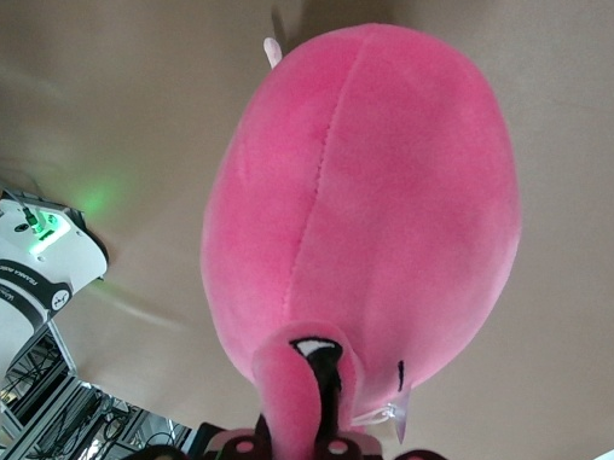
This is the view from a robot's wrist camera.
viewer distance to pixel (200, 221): 72.3 cm
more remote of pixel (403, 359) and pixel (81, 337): pixel (81, 337)
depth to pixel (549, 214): 50.3 cm
